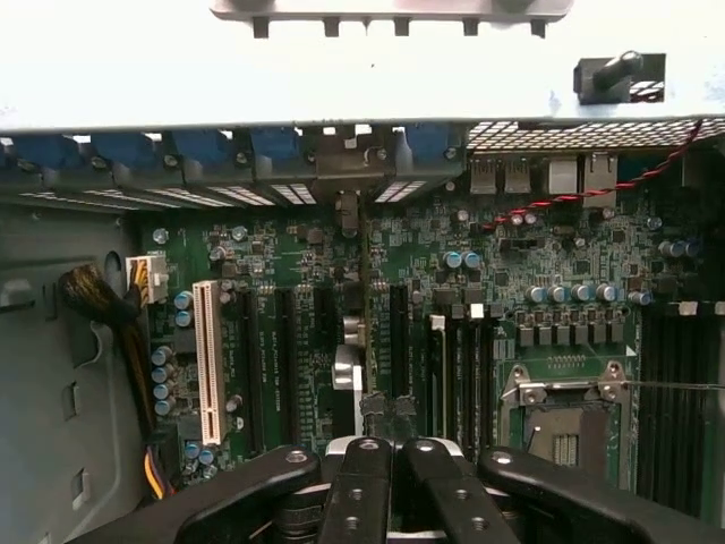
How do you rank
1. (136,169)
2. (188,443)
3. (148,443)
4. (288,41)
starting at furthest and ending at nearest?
(188,443)
(148,443)
(136,169)
(288,41)

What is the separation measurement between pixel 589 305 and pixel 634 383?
0.049m

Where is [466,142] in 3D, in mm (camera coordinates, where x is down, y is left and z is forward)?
(-41, -32, 134)

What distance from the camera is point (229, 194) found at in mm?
167

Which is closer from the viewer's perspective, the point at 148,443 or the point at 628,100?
the point at 628,100

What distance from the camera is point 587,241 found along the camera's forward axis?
9.71 inches

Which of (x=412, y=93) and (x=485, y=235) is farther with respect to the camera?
(x=485, y=235)

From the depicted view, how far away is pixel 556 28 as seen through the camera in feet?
0.297

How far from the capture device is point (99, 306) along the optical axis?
0.564ft

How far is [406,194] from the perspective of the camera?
19.2 cm

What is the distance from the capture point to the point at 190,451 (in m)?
0.240

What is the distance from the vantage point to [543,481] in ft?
0.301

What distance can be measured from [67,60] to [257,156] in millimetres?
51

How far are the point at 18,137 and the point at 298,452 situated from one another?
4.17 inches

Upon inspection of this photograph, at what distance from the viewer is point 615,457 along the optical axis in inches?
10.14

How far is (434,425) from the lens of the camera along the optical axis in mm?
247

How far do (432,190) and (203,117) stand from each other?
0.549 ft

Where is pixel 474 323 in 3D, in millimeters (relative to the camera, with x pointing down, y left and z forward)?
(24, -60, 236)

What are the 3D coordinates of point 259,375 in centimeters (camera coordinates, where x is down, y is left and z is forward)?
(5.3, 5.5, 24.2)

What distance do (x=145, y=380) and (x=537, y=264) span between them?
22.0cm

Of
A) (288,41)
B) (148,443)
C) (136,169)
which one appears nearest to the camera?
(288,41)

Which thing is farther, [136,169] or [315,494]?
[136,169]
